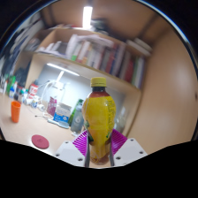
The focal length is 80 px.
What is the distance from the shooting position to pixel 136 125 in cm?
44.4

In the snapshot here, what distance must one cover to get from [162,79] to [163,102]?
138 millimetres

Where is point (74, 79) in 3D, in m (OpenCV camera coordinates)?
(-0.277, -0.218, 0.816)

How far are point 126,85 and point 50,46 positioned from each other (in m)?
0.737

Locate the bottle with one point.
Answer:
(99, 119)

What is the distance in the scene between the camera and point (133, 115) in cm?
49.8

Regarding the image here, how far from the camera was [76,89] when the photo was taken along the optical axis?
0.815 meters

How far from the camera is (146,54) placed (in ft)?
1.638

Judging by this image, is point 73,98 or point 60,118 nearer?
point 60,118

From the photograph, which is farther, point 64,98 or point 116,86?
point 64,98

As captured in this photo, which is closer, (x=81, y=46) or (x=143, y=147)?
(x=143, y=147)

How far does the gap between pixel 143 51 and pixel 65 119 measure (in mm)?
874

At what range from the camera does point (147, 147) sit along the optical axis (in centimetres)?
26.1

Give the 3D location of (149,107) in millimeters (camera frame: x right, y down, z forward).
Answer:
(299, 53, 386)

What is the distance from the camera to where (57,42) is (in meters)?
0.549

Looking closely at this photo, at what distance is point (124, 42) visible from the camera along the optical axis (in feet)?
1.595

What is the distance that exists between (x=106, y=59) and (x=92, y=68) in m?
0.147

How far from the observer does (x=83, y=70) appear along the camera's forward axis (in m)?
0.528
